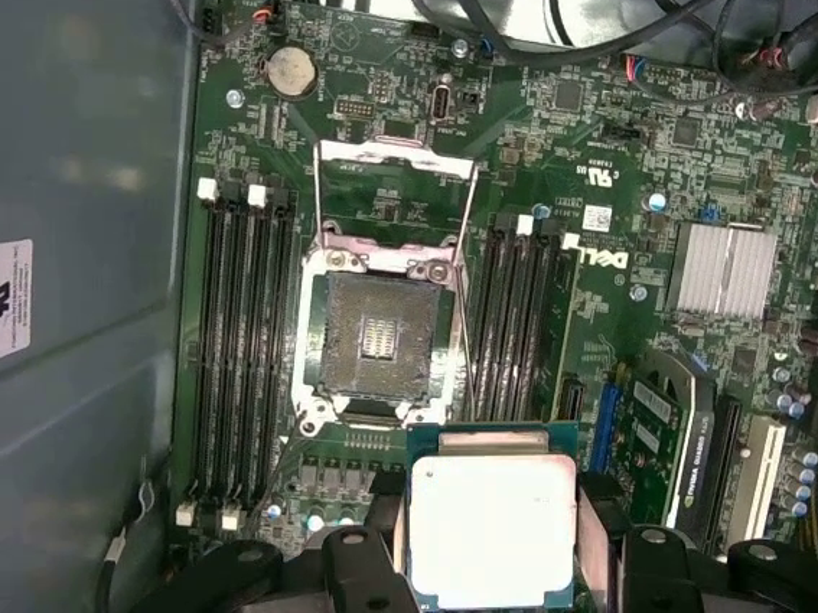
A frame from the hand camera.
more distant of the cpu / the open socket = the open socket
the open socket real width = 74 mm
